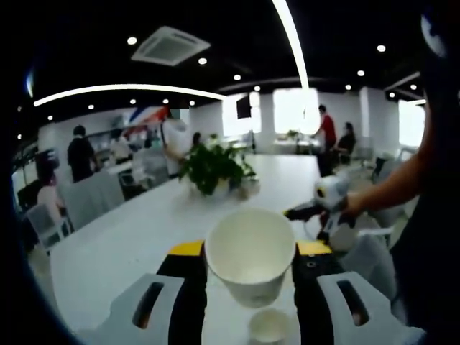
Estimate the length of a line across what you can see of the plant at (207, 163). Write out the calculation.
Actual size ≈ 31.5 cm
Opposite edges: (190, 152), (238, 184)
Size in the image = √((238 - 190)² + (184 - 152)²) = 58 px
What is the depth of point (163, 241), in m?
0.498
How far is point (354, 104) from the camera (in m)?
3.690
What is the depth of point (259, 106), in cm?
518.9
